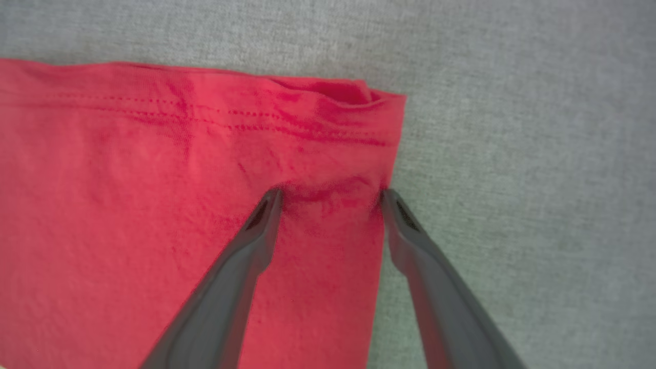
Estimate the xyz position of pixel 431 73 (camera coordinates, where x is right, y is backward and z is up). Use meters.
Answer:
(0.043, -0.100, 0.044)

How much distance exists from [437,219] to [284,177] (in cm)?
6.6

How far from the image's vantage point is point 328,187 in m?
0.104

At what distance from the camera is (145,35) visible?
104mm

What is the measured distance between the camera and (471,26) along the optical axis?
96mm

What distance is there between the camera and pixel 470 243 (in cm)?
10.1

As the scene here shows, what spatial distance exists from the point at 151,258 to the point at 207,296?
2.57 inches

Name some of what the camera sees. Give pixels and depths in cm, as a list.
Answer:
- garment (128, 205): 10.8 cm
- cushion (538, 128): 9.7 cm

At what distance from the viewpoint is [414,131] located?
0.337 ft

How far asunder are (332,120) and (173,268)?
9.4 cm

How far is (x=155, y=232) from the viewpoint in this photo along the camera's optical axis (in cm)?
10.8

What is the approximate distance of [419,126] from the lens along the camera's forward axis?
0.336 ft

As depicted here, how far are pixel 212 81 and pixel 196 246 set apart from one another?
0.071 metres

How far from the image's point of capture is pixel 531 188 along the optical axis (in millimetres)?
98

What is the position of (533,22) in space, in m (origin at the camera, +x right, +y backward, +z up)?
(0.084, -0.097, 0.065)
